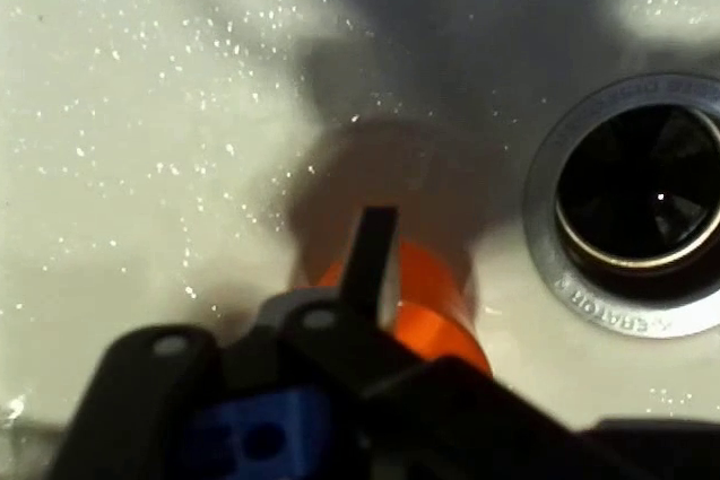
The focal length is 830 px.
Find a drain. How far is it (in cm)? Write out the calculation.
Position in the image: (660, 208)
Edges: (661, 75), (661, 337)
Size in the image = 337 - 75 = 262 px
True size: about 11.3 cm
Depth = focal length * true size / size in the image = 830 * 11.3 / 262 = 35.8 cm
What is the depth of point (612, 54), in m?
0.33
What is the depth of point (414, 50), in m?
0.32
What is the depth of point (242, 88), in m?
0.32
